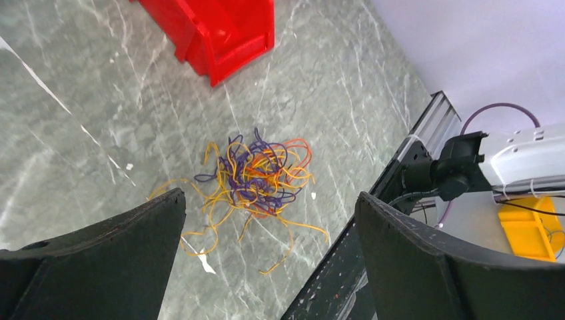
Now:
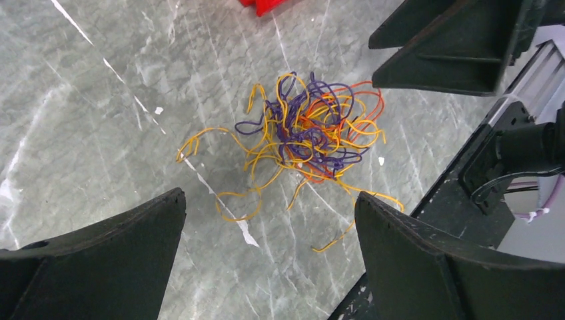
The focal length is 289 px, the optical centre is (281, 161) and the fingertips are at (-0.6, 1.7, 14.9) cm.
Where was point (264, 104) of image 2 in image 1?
[218, 160]
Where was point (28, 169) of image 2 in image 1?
[15, 224]
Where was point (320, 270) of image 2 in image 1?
[267, 288]
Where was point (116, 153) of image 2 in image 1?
[93, 204]
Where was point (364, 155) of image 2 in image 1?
[298, 194]
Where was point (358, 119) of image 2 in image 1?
[291, 166]
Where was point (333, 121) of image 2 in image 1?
[272, 169]
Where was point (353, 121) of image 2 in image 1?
[288, 168]
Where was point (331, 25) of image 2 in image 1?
[271, 87]
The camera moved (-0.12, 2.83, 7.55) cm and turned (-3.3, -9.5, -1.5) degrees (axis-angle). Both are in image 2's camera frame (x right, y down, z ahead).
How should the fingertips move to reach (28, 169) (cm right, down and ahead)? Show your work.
Match in image 1: (15, 224)
Lens distortion: small
Corrected for the turn = (15, 224) rotated by (3.3, 9.5, 1.5) degrees = (93, 195)
Disparity in x = 93 − 28 = 65 px
Pixels from centre = 93 − 281 = -188 px
Depth = (focal length × move right − pixels from centre × move ahead) / disparity = (289 × (-0.12) − (-188) × 7.55) / 65 = (-34.68 − (-1419.4)) / 65 = 1384.72 / 65 = 21.3 cm
Right of the camera ≈ -19.0 cm
Down from the camera ≈ 0.5 cm
Offset = (right, down, depth) − fingertips = (-19.0, 0.5, 21.3) − (-0.6, 1.7, 14.9) = (-18.4, -1.2, 6.4) cm
If I closed now, would that point be between the fingertips? no
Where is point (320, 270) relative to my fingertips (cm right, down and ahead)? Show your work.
Match in image 1: (267, 288)
Lens distortion: small
Corrected for the turn = (267, 288) rotated by (3.3, 9.5, 1.5) degrees = (312, 269)
Disparity in x = 312 − 320 = -8 px, too small to triangulate
Depth by eye ≈ 28.8 cm
Right of the camera = (x − centre x) × depth / focal length = (320 − 281) × 28.8 / 289 = 3.9 cm
Down from the camera = (y − centre y) × depth / focal length = (270 − 161) × 28.8 / 289 = 10.9 cm
Offset = (right, down, depth) − fingertips = (3.9, 10.9, 28.8) − (-0.6, 1.7, 14.9) = (4.5, 9.2, 13.9) cm
If I closed now, would that point be between the fingertips? no
